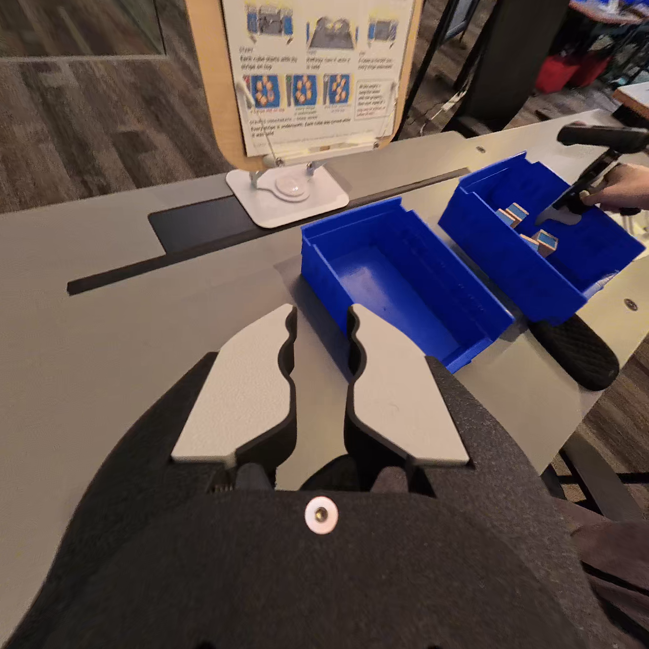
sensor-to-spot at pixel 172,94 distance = 1.83 meters.
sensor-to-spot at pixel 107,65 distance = 1.83 meters.
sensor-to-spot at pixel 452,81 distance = 2.96 meters.
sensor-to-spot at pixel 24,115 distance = 1.48 meters.
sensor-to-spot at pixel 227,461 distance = 0.06 meters.
